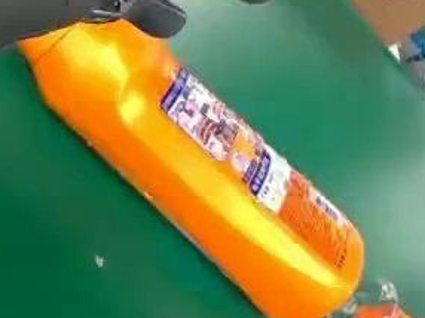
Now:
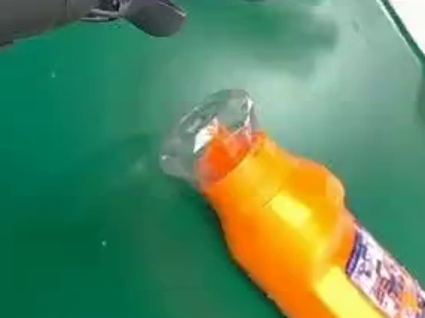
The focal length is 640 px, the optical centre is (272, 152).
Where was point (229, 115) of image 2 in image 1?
out of view
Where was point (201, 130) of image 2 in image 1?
out of view
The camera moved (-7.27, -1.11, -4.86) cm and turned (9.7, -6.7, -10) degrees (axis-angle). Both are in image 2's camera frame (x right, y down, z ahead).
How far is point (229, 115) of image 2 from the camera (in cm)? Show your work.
Match in image 1: out of view, so can't triangulate
Depth by eye ~ 38.0 cm
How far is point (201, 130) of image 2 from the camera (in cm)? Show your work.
Match in image 1: out of view, so can't triangulate
Depth by eye ~ 37.3 cm
